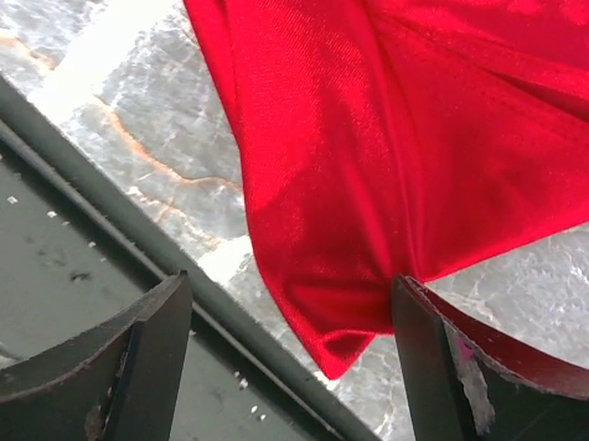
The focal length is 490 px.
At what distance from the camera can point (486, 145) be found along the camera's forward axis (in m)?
0.171

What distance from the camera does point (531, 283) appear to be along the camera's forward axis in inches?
7.73

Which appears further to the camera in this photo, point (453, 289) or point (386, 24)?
point (453, 289)

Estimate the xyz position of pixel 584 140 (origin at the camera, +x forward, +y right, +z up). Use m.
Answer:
(0.168, 0.102, 0.028)

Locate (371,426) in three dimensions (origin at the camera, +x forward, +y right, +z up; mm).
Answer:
(220, 35, -94)

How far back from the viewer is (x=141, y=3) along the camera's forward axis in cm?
16.2

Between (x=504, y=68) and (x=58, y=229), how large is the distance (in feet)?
0.573

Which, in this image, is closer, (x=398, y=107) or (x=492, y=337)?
(x=492, y=337)

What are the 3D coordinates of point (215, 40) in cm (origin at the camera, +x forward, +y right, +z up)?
(16.2, -2.7, 6.1)

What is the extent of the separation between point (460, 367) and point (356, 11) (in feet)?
0.395

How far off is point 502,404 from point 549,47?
14.1 cm

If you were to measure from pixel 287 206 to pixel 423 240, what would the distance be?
0.170ft

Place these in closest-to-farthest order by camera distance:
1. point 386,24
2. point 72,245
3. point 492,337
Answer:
point 492,337, point 386,24, point 72,245

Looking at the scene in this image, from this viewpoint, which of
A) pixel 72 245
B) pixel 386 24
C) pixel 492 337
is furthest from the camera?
pixel 72 245

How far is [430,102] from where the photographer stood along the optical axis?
170mm

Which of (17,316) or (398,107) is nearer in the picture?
(398,107)

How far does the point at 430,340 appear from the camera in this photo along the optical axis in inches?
4.19

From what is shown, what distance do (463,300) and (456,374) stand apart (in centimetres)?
11.5

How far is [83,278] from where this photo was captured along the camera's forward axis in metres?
0.194

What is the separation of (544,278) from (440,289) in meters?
0.043

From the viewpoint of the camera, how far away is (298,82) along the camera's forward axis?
164mm

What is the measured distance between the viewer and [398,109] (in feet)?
0.556

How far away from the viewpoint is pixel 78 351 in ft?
0.291
